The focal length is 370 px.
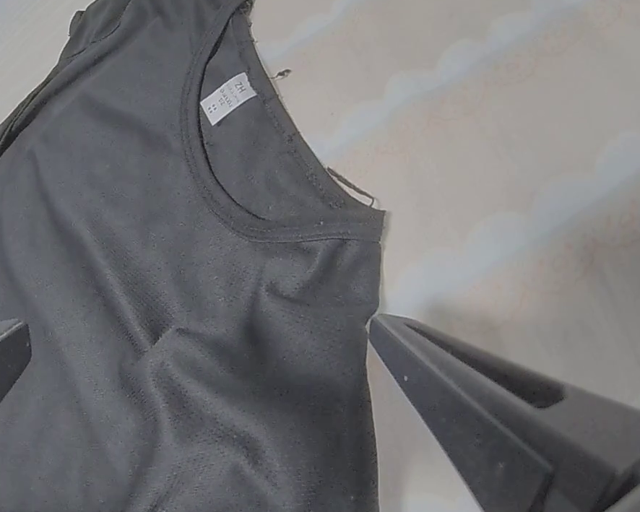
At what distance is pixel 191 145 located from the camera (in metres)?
0.196

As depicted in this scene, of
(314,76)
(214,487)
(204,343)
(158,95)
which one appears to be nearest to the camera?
(214,487)

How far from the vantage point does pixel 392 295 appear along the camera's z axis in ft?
0.493

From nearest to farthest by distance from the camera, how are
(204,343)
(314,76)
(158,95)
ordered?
(204,343), (314,76), (158,95)

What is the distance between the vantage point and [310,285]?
0.505ft

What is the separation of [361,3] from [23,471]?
333 millimetres

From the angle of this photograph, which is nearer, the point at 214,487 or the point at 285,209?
the point at 214,487

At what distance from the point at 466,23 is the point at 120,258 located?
0.717 ft

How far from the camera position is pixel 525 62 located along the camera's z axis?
0.150 meters

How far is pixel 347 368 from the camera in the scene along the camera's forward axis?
0.141 meters

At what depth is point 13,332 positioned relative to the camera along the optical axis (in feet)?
0.241

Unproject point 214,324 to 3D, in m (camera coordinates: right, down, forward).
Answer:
(-0.043, 0.031, 0.161)

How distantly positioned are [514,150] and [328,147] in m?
0.080

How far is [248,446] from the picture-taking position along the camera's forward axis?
0.139m

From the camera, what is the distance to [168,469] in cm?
14.4

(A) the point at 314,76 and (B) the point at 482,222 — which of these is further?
(A) the point at 314,76

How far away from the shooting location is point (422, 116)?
163 millimetres

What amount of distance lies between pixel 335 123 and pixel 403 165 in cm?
4.0

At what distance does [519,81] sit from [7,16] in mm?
1035

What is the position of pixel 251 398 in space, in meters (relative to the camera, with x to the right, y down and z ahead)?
(-0.023, 0.055, 0.145)

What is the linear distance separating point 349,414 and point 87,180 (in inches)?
8.41

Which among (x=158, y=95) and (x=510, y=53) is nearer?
(x=510, y=53)

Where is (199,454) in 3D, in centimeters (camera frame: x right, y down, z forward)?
(-4.1, 8.0, 14.2)
